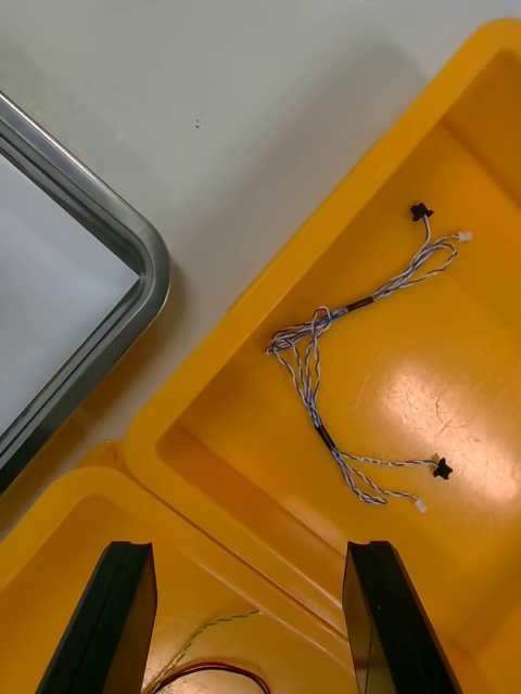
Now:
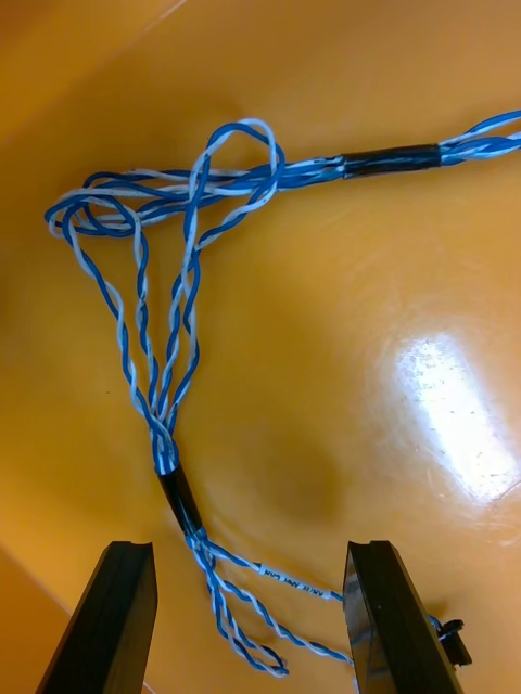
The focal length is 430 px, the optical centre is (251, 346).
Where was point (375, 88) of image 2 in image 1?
[349, 286]
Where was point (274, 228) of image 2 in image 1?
[332, 332]
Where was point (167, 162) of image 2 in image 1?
[296, 323]
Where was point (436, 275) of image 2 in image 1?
[385, 332]
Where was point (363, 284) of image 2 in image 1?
[363, 341]
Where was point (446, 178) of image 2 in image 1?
[377, 303]
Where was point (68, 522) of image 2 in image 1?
[285, 461]
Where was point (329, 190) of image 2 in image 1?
[345, 317]
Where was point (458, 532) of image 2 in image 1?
[427, 420]
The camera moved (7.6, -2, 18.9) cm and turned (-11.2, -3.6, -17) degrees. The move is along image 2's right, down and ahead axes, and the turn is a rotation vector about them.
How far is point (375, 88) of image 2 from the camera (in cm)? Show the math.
Same point in image 1: (349, 286)
Lens distortion: small
With the camera's turn undone = (349, 286) rotated by (11.2, 3.6, 17) degrees = (409, 234)
Disparity in y = 234 − 88 = 146 px
Pixels from centre = 234 − 346 = -112 px
Depth = (focal length × move down − pixels from centre × move ahead) ÷ disparity = (430 × (-2) − (-112) × 18.9) ÷ 146 = (-860 − (-2116.8)) ÷ 146 = 1256.8 ÷ 146 = 8.6 cm
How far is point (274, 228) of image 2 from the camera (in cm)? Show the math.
Same point in image 1: (332, 332)
Lens distortion: small
With the camera's turn undone = (332, 332) rotated by (11.2, 3.6, 17) degrees = (375, 276)
Disparity in x = 375 − 274 = 101 px
Pixels from centre = 375 − 251 = 124 px
Depth = (focal length × move right − pixels from centre × move ahead) ÷ disparity = (430 × 7.6 − 124 × 18.9) ÷ 101 = (3268 − 2343.6) ÷ 101 = 924.4 ÷ 101 = 9.2 cm
